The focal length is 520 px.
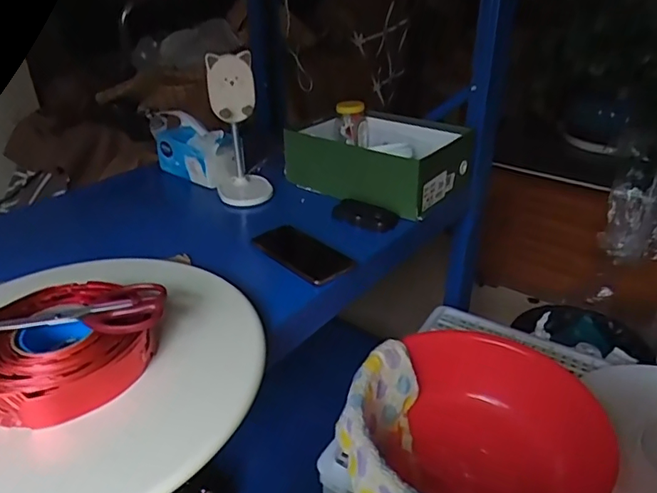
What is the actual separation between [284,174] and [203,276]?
15.23 inches

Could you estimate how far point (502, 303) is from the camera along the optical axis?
1810 millimetres

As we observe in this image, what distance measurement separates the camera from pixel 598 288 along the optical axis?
1.499 meters

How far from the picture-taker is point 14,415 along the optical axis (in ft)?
1.528

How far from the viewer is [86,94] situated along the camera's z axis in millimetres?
1619

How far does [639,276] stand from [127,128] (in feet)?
5.146

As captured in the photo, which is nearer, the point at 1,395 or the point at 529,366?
the point at 1,395

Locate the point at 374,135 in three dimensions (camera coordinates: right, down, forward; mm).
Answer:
(99, -239, 1115)

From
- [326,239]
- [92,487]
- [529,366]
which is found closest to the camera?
[92,487]

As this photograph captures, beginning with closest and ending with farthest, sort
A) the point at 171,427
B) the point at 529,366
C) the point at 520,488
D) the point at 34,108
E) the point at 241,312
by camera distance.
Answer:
1. the point at 171,427
2. the point at 241,312
3. the point at 520,488
4. the point at 529,366
5. the point at 34,108

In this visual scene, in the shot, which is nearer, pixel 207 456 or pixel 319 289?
pixel 207 456

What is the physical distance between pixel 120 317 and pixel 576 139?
1.504 metres

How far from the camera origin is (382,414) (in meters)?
0.757

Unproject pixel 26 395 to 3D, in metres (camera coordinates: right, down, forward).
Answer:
(-0.268, 0.132, 0.459)

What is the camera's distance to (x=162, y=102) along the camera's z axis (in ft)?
5.255

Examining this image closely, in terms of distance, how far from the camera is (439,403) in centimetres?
79.5

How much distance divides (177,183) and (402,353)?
1.966ft

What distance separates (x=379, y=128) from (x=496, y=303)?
38.63 inches

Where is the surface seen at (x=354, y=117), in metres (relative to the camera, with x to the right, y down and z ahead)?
(0.054, -0.270, 1.079)

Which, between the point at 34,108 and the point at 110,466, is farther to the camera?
the point at 34,108

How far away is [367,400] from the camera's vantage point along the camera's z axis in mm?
702

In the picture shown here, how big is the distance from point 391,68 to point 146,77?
966 millimetres

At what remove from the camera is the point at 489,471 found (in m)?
0.711
